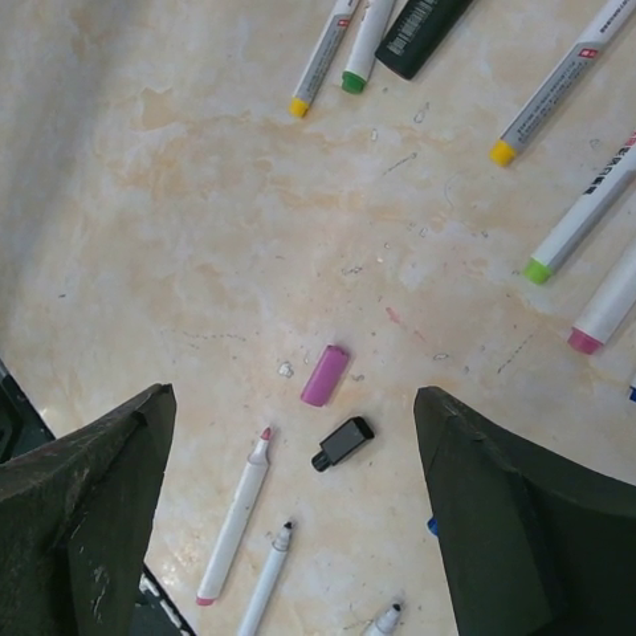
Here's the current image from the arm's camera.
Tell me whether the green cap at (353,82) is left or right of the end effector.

right

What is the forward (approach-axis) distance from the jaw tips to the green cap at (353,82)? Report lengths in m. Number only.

0.180

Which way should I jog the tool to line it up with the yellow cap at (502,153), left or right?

right

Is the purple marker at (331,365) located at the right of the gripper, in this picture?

yes

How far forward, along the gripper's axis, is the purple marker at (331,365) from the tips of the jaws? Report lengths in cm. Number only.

6.9

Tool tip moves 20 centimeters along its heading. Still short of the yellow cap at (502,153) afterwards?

no

